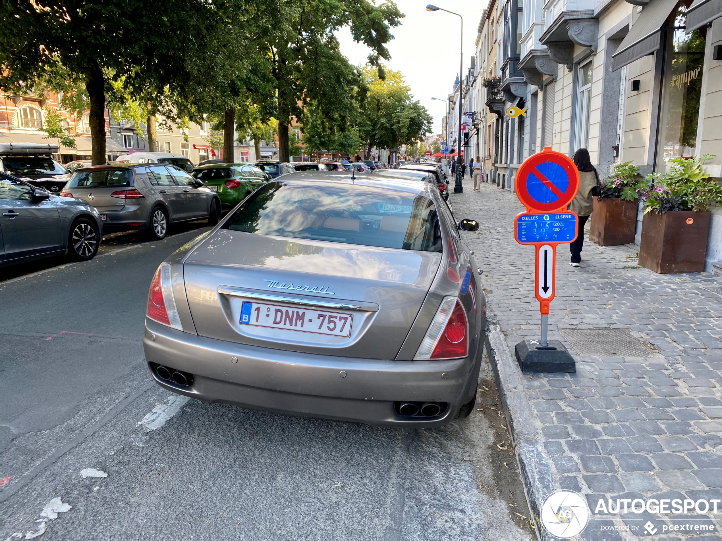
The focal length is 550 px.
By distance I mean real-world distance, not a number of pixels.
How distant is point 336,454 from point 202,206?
11359mm

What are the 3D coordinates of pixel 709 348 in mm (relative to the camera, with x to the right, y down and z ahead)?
(3027, 680, 4754)

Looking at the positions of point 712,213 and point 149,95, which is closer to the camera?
point 712,213

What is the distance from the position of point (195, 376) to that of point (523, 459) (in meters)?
1.87

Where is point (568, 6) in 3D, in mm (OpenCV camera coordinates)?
(5004, -6382, 13211)

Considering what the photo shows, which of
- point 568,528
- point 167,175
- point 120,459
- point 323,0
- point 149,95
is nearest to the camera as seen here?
point 568,528

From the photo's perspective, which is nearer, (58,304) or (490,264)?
(58,304)

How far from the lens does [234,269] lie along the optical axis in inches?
117

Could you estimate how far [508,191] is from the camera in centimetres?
2780

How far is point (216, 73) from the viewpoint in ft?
46.6

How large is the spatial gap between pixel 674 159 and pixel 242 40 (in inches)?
462

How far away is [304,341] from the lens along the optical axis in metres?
2.77

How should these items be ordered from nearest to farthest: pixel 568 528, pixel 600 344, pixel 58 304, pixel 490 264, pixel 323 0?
pixel 568 528, pixel 600 344, pixel 58 304, pixel 490 264, pixel 323 0

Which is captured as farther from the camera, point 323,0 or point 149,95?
point 323,0

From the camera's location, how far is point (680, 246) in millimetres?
7379

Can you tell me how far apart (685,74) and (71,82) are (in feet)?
63.6

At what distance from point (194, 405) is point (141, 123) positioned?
50666 millimetres

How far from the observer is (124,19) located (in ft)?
36.5

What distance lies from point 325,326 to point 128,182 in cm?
971

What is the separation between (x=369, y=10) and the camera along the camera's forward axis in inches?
1145

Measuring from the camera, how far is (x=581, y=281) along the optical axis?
7.38 metres

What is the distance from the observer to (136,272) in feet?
26.7

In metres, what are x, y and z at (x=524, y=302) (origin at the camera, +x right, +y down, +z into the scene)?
(1.94, 0.37, 6.50)
